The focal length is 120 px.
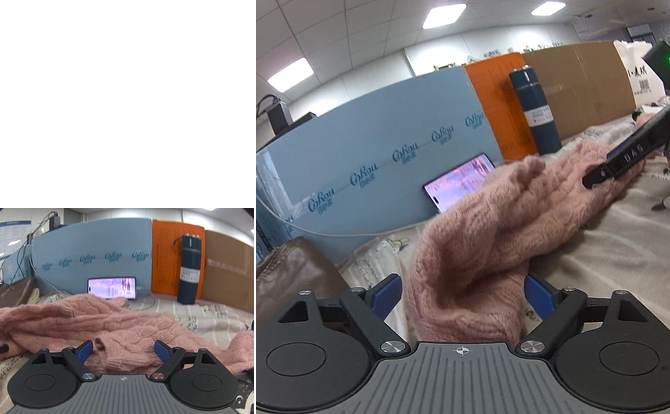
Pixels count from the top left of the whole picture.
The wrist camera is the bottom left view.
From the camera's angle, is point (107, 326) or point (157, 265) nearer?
point (107, 326)

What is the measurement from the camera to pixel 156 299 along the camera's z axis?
372mm

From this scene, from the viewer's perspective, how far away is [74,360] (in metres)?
0.069

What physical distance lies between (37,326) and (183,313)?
1.060 ft

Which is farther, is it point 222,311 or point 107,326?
point 222,311

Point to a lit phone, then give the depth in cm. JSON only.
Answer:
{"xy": [112, 287], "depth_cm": 38.0}

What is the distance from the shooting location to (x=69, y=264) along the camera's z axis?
36.2 centimetres

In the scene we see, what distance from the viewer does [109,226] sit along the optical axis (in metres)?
0.299

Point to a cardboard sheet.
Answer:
(225,268)

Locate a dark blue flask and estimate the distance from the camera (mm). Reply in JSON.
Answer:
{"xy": [189, 271], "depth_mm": 290}

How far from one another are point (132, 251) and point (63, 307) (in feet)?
0.958

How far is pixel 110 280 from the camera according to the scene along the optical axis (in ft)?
1.237

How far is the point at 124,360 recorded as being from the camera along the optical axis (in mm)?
111

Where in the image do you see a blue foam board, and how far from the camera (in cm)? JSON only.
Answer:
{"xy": [95, 247], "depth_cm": 33.4}

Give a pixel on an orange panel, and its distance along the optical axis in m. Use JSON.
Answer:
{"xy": [166, 255], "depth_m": 0.366}

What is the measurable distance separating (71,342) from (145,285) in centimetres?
31.7

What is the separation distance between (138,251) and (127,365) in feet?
1.115

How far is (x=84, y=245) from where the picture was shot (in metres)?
0.330

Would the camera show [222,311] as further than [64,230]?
No

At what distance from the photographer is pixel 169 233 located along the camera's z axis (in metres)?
0.320

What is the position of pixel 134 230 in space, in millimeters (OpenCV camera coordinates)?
(37, -261, 303)

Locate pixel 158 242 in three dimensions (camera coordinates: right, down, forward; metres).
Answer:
(0.126, -0.253, 0.354)
